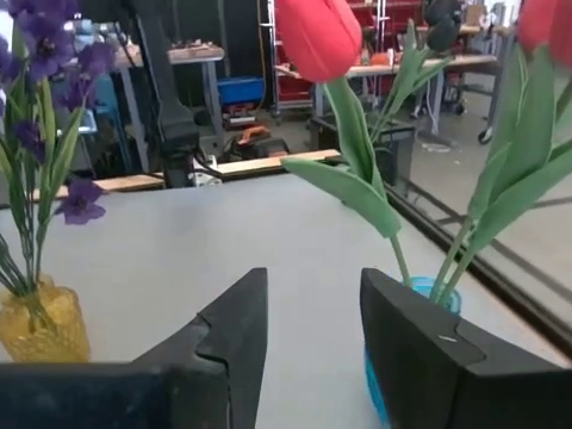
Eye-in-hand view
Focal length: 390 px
How far does the TCP still need to travel forward to reach the level of the long leaf near (328,178)?
(A) 3.7 centimeters
(B) 0.8 centimeters
(C) 8.2 centimeters
(D) 1.7 centimeters
Answer:
C
Gripper frame: the yellow vase near (38,339)'s up/down offset from the tool axis?
(A) down: 17.0 centimeters
(B) up: 17.0 centimeters
Answer:
A
Before grasping the blue vase near (423,280), should you move the gripper right?
(A) Yes
(B) No
Answer:
A
What's the horizontal offset of the long leaf near (328,178) from the tool tip in this view?
Answer:
right: 1.2 centimeters
Looking at the image, does the yellow vase near (38,339) sit to the right of the end effector?
(A) Yes
(B) No
Answer:
B
What vertical jog, in the end effector's frame, puts the fingertips in line with the long leaf near (328,178)?
Answer:
up: 0.9 centimeters
